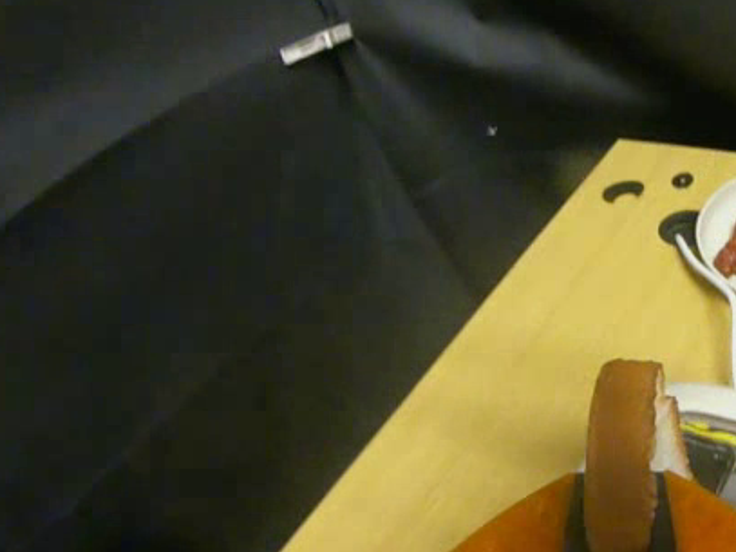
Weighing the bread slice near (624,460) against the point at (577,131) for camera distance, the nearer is the bread slice near (624,460).
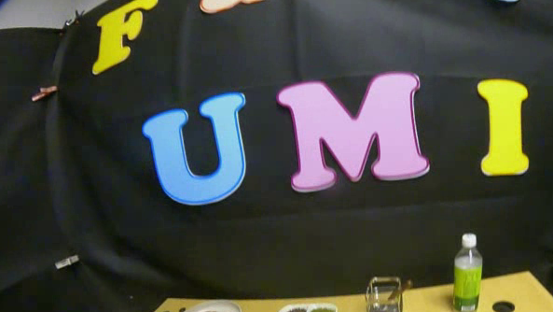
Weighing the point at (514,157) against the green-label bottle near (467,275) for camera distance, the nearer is the green-label bottle near (467,275).
